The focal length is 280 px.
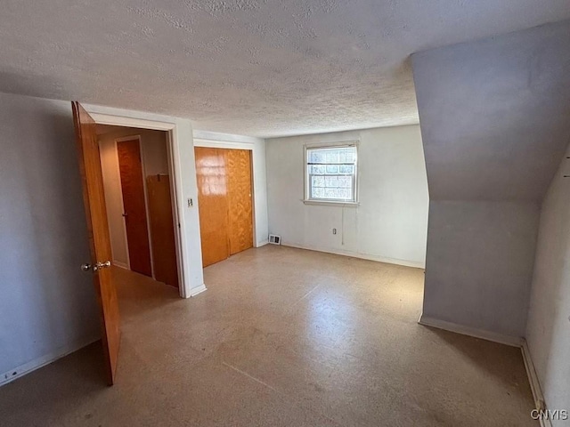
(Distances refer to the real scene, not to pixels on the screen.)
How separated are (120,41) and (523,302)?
132 inches

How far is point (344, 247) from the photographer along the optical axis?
497 cm

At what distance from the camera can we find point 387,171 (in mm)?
4332

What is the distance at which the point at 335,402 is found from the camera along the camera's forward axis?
1.87 m

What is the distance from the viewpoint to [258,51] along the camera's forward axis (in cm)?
140

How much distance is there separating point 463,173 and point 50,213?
11.0 feet

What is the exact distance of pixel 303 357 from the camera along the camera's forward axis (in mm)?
2328

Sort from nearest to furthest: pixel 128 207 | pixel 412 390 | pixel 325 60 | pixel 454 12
pixel 454 12, pixel 325 60, pixel 412 390, pixel 128 207

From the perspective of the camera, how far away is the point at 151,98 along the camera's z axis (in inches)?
89.6

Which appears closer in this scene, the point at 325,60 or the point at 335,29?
the point at 335,29

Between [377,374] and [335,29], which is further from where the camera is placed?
[377,374]

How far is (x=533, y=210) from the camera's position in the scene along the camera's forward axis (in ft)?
7.50

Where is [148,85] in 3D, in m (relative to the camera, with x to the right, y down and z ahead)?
(-0.94, -0.88, 1.94)

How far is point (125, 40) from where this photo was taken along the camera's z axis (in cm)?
125

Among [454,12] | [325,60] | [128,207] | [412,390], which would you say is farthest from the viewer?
[128,207]

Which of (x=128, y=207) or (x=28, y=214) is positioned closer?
(x=28, y=214)

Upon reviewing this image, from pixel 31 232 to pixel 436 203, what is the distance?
3452 millimetres

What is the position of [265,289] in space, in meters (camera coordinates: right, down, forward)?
(-0.25, 0.99, 3.66)

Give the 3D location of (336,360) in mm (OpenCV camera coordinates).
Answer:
(416, 1199, 2281)

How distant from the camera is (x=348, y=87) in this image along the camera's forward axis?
6.76 ft

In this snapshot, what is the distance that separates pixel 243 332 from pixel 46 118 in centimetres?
246

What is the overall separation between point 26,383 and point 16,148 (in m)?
1.78

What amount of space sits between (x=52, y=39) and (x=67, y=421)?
7.17 ft
